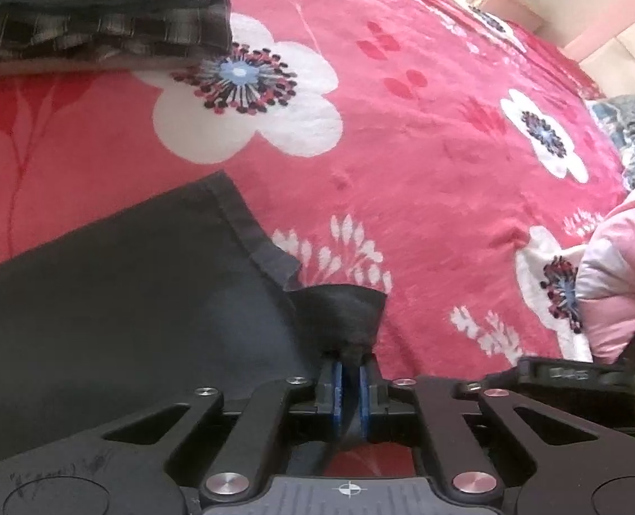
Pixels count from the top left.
I'm trying to figure out if pixel (105, 26) or the dark garment located at (86, 322) is closer to the camera. Which? Return JSON.
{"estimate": "dark garment located at (86, 322)"}

Find the depth of pixel (565, 78). I need it in inches. Return JSON.
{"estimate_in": 38.9}

What's the length of the vector from pixel (283, 112) to the dark garment located at (86, 322) (inches)? Return JSON.
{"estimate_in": 10.4}

How much more remote from the camera is pixel (283, 112) than pixel (10, 133) (inches)? Return JSON.
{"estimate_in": 5.3}

I want to know how far pixel (516, 325) is from pixel (565, 78). I need it in inches. Return JSON.
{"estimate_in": 39.1}

Which is the more distant of pixel (516, 325) and pixel (306, 254)? Return JSON.
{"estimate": "pixel (516, 325)"}

Guess how far pixel (277, 8) is from the lens. I need it in inches. Return JSON.
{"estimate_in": 19.3}

